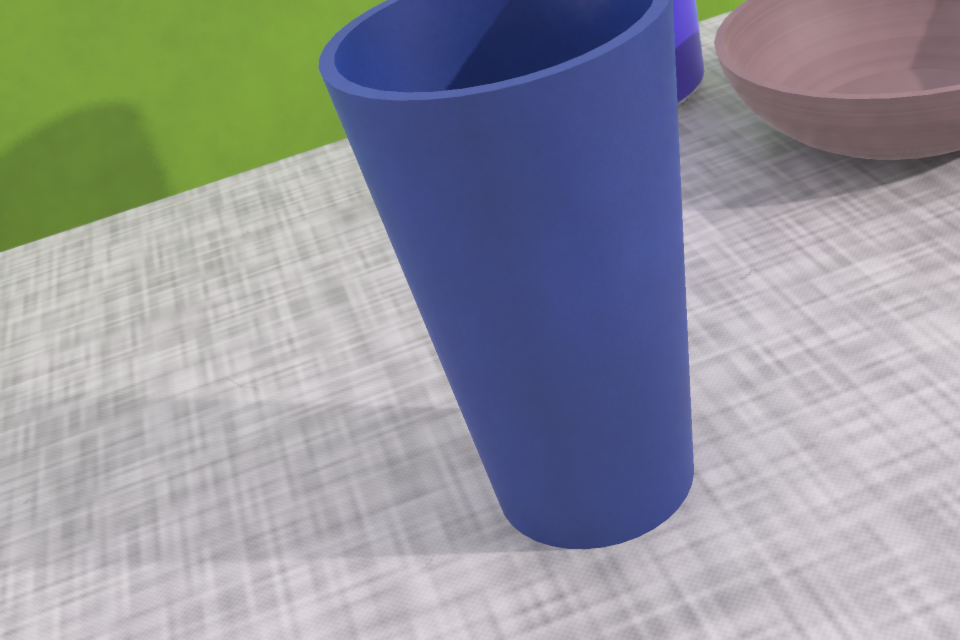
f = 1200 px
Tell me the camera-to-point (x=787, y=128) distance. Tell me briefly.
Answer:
The depth of point (x=787, y=128) is 36.0 cm.
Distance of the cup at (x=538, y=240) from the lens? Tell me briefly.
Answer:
Measured from the camera, the cup at (x=538, y=240) is 21.1 cm away.
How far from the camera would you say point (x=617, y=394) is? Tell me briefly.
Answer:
From where the picture was taken, point (x=617, y=394) is about 23.7 cm away.
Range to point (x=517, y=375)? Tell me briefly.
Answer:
The z-distance from the camera to point (x=517, y=375) is 23.2 cm.
